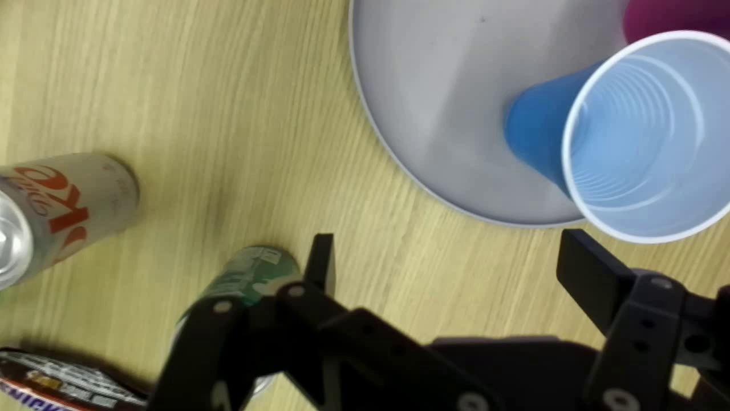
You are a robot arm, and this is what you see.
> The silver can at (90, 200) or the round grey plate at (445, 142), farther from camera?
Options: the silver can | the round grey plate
the round grey plate
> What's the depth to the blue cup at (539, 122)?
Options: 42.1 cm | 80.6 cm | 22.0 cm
22.0 cm
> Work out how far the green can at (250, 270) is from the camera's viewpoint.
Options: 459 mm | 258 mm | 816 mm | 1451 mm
258 mm
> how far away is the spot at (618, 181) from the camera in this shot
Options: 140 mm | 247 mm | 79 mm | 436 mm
247 mm
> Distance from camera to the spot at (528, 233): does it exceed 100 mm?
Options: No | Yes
Yes
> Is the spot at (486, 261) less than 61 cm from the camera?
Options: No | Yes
Yes
